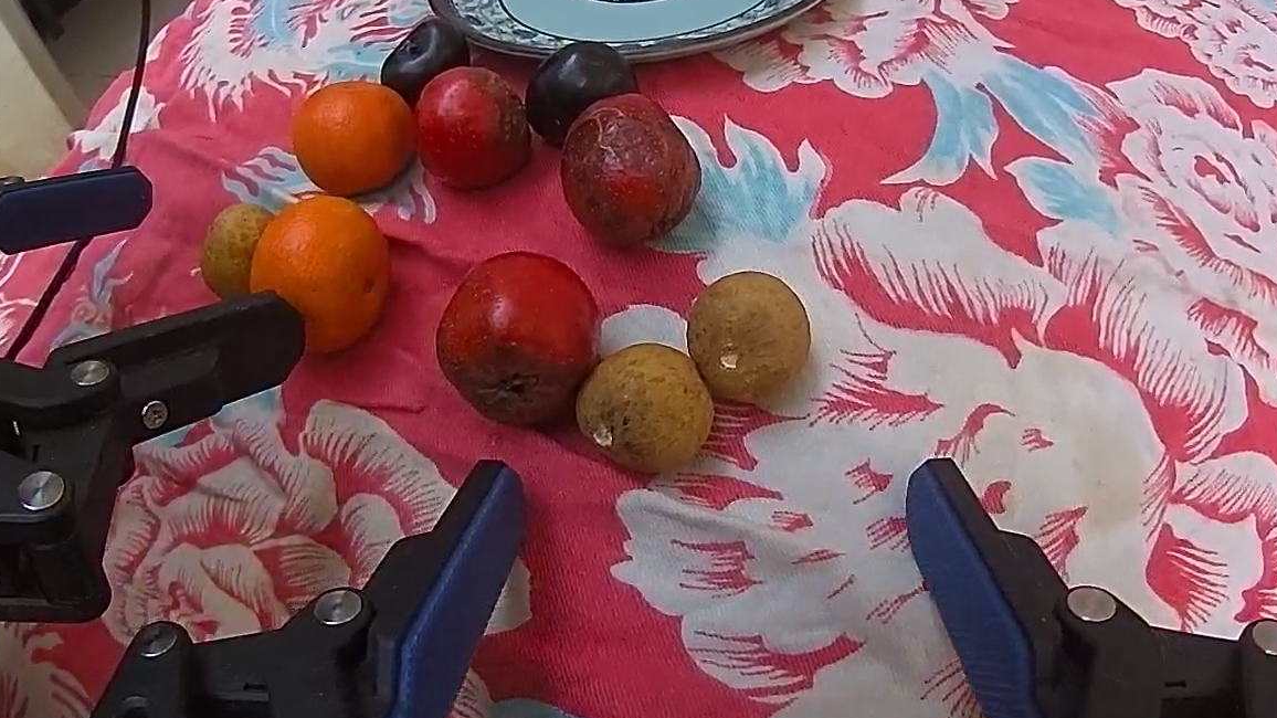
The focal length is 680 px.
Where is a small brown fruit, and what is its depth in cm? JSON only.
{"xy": [646, 410], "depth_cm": 11.5}
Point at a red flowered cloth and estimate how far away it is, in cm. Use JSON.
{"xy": [1069, 186], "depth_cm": 16.4}
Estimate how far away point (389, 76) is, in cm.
17.3
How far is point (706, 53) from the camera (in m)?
0.195
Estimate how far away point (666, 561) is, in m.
0.119
